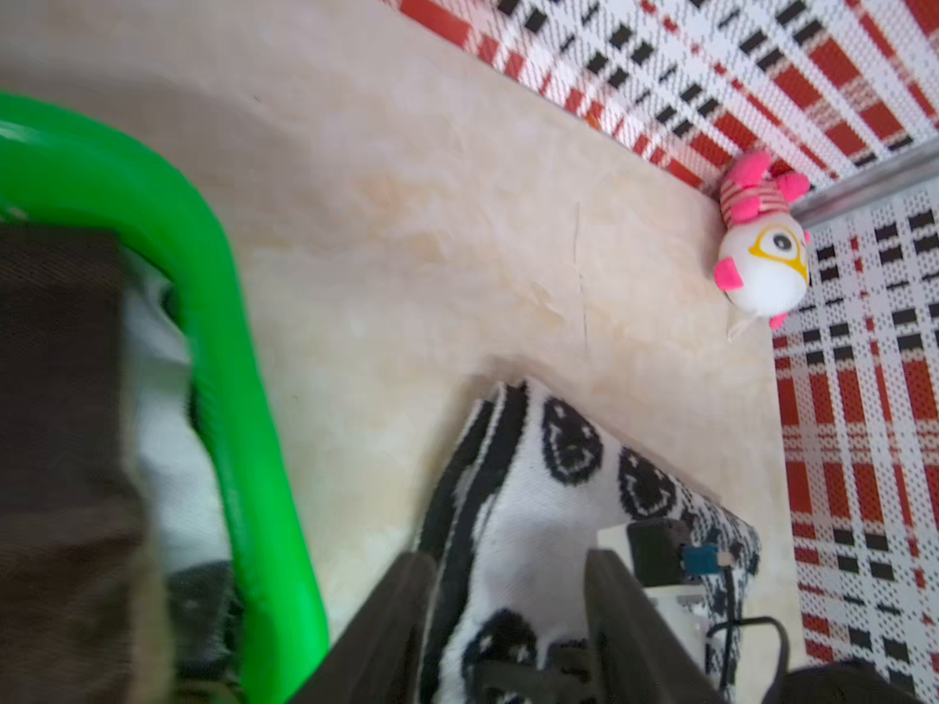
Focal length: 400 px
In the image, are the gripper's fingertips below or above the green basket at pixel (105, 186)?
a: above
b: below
b
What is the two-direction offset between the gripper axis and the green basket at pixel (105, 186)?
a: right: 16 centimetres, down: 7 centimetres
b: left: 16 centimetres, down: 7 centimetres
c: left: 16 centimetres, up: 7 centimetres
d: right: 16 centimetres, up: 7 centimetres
c
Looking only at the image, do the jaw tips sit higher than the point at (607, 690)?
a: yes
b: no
a
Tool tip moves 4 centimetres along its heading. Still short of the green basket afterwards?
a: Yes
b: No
a
